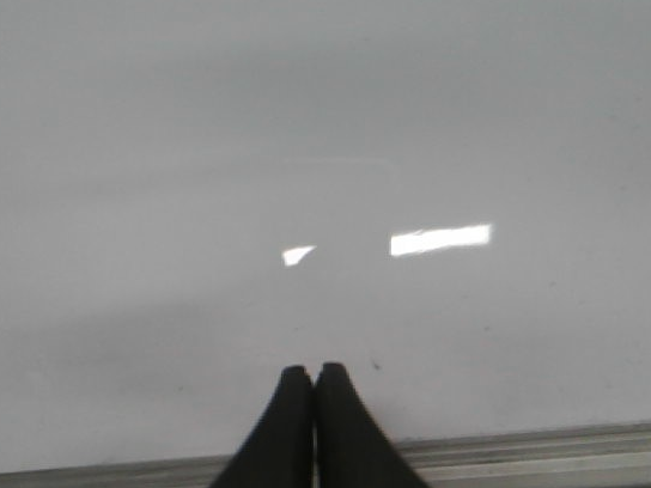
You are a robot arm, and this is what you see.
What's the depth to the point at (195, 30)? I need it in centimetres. 18.9
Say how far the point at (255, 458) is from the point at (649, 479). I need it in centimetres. 15.0
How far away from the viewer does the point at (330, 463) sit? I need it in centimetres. 7.8
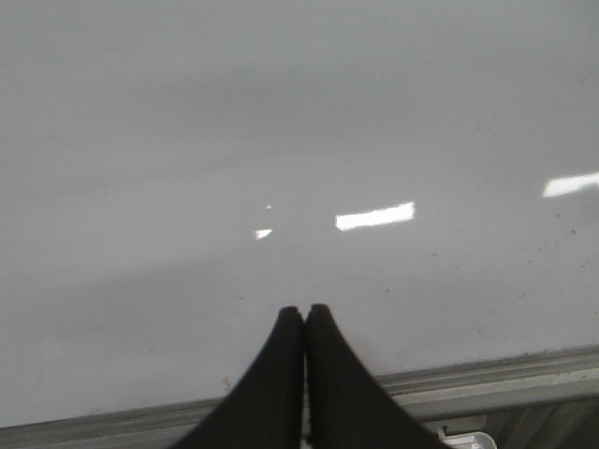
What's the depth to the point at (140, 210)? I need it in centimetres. 19.4
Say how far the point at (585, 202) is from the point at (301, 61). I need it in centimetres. 13.4
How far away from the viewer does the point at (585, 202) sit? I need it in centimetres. 19.7
